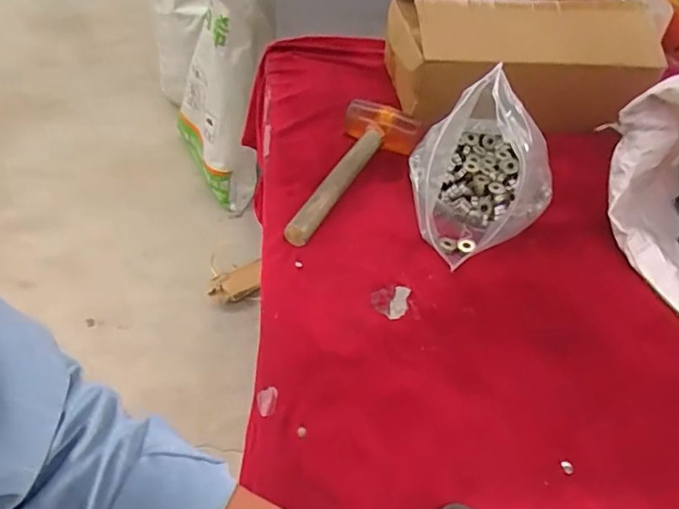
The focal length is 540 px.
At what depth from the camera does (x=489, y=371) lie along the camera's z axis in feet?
1.682

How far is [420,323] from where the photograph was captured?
1.824ft

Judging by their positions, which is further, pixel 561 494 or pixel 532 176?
pixel 532 176

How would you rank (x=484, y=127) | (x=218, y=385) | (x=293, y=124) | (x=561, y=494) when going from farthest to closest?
(x=218, y=385), (x=293, y=124), (x=484, y=127), (x=561, y=494)

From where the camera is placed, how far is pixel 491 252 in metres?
0.626

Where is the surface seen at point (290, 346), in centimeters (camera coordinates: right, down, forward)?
(-4.6, 8.7, 50.8)

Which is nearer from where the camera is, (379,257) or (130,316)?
(379,257)

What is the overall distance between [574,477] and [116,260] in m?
1.274

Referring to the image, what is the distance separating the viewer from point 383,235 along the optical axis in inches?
25.07

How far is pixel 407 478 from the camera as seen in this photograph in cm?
43.3

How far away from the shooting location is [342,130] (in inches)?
30.27

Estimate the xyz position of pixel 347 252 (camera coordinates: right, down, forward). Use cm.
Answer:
(0.9, -0.2, 60.9)

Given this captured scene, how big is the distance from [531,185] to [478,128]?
129 mm

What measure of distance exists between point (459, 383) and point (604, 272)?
0.241m

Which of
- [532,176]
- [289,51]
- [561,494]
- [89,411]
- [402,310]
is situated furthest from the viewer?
[289,51]

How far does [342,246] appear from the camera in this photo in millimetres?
613

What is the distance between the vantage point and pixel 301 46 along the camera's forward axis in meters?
0.969

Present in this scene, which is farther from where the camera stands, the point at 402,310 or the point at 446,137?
the point at 446,137

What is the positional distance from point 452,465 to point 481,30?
630mm

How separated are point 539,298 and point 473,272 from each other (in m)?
0.073

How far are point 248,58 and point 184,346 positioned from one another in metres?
0.867

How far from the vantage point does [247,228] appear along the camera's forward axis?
1.738 meters

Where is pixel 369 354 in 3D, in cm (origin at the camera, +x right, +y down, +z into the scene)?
(2.9, 9.7, 52.2)
